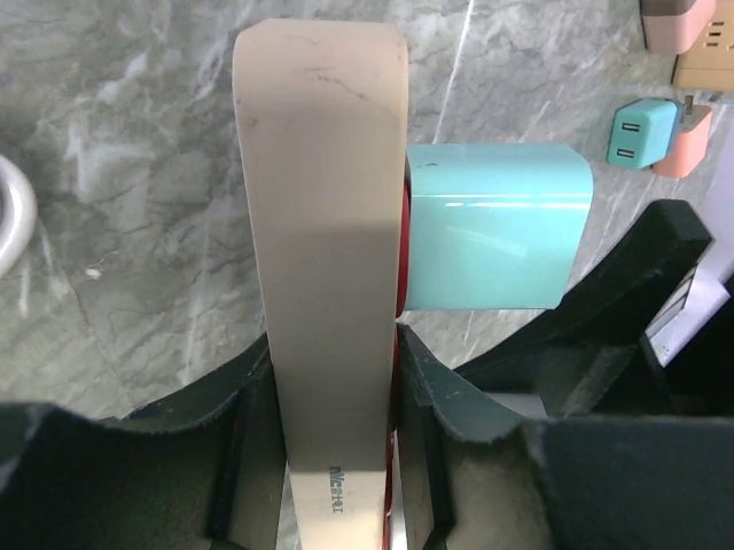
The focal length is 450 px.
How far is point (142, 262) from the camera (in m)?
0.153
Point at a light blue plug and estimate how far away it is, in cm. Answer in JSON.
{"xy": [500, 211], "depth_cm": 10.2}
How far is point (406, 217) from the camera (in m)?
0.098
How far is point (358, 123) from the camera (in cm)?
7.4
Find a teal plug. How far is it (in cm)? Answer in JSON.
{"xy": [646, 125], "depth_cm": 29.8}
